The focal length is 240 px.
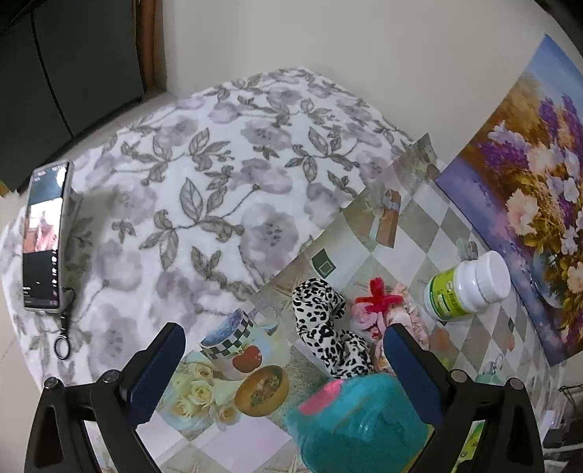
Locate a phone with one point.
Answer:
[46, 239]

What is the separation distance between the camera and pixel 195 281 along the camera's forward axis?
0.21 metres

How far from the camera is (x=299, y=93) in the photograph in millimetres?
393

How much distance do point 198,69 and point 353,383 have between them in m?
1.05

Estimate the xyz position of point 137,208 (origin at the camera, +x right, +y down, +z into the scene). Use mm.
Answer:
(-170, -35, 229)

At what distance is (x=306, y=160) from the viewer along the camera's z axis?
0.31m

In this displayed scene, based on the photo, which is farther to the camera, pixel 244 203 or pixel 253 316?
pixel 244 203

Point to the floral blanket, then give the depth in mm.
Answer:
(205,176), 265 mm

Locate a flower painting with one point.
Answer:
[539,191]

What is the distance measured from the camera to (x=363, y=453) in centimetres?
9.6

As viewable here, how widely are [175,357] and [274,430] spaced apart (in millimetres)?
143

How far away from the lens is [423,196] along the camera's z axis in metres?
0.34

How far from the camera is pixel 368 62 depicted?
0.39 m

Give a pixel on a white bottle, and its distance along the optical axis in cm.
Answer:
[465,290], 19.3 cm

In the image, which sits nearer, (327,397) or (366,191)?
(327,397)

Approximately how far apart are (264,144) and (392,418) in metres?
0.33

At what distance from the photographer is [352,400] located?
117 millimetres

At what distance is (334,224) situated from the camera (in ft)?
0.82

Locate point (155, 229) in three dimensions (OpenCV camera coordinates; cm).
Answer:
(-14.0, -0.9, 22.3)

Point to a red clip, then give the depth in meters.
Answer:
[378, 299], 0.212 meters

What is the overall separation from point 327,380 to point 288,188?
0.21 m

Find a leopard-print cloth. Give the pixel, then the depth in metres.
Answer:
[331, 329], 0.172 metres

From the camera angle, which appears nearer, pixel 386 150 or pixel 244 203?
pixel 244 203
